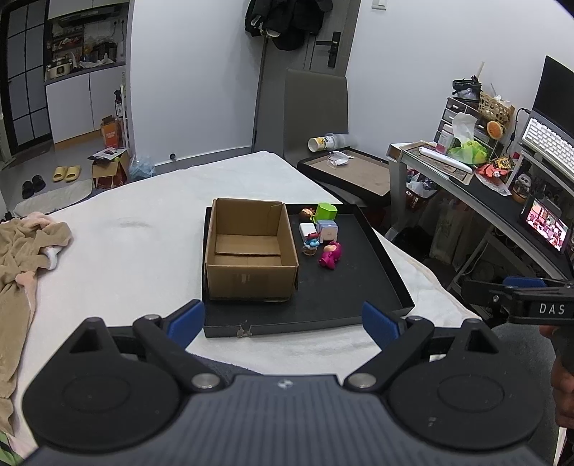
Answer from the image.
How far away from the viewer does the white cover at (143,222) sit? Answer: 60 centimeters
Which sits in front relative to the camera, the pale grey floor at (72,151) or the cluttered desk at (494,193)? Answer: The cluttered desk
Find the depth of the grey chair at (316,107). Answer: 106 centimeters
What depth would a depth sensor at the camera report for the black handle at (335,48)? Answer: 107 centimeters
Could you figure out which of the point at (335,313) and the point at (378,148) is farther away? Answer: The point at (378,148)
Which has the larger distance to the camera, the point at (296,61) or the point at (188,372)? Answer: The point at (296,61)
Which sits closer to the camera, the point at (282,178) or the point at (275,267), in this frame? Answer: The point at (275,267)
